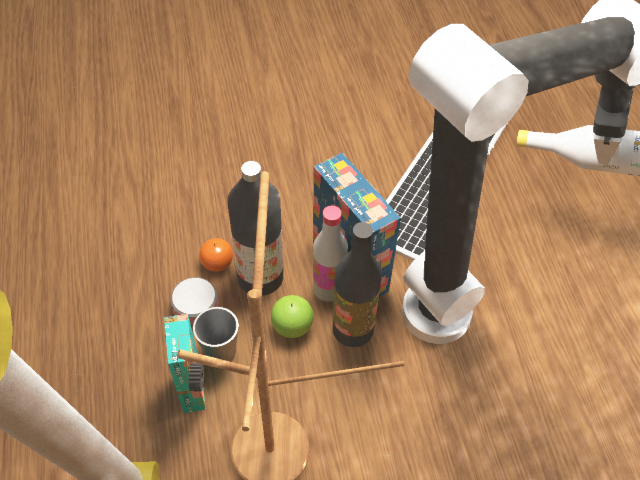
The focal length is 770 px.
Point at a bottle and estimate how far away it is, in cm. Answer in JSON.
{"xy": [328, 254], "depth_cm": 131.4}
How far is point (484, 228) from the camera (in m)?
1.537
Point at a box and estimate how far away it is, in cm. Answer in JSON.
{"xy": [178, 367], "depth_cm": 116.4}
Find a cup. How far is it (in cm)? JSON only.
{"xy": [217, 332], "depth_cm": 135.9}
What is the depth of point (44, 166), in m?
1.617
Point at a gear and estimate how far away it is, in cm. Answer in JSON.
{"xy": [196, 377], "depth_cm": 102.5}
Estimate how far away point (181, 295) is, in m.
1.394
